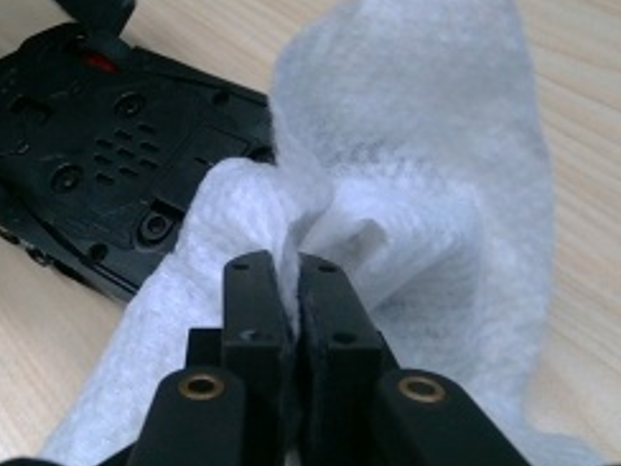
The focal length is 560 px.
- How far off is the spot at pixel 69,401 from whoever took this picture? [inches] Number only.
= 5.3
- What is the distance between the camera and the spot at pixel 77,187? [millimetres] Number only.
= 145
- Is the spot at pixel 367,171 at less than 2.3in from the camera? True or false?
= False
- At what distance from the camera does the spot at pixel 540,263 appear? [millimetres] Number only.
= 132
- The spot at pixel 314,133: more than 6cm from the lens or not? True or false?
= True
